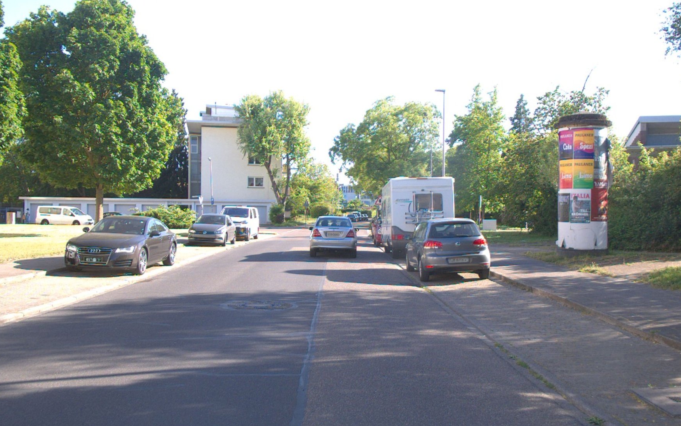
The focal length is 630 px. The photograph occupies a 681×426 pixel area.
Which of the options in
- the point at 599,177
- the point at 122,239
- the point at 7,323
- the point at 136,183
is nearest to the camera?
the point at 7,323

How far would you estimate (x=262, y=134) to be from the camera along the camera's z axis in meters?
73.4

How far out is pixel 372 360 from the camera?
675 cm

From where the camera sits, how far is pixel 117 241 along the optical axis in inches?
614

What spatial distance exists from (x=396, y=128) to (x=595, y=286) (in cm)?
5681

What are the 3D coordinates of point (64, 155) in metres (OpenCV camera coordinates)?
(-14.40, -2.86, 32.65)

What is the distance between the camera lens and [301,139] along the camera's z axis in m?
76.0

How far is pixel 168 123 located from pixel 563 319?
26.3 meters

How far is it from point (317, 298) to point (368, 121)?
5967cm

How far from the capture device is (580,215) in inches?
742

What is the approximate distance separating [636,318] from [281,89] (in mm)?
69693

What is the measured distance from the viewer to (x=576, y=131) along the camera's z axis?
18947mm

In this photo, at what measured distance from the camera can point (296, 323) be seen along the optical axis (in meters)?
9.11

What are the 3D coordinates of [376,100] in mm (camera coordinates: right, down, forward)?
(4221, -12545, 73545)

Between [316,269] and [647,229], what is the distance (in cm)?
1155

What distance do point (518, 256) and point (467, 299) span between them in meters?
9.32

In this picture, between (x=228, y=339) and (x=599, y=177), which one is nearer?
(x=228, y=339)

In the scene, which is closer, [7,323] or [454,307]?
[7,323]

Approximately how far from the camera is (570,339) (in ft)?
27.1

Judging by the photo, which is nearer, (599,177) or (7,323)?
(7,323)

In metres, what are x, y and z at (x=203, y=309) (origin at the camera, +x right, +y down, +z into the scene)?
(-2.23, 1.50, 10.19)

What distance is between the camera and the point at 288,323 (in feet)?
29.5

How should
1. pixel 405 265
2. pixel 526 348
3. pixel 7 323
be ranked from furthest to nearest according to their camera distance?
pixel 405 265 > pixel 7 323 > pixel 526 348
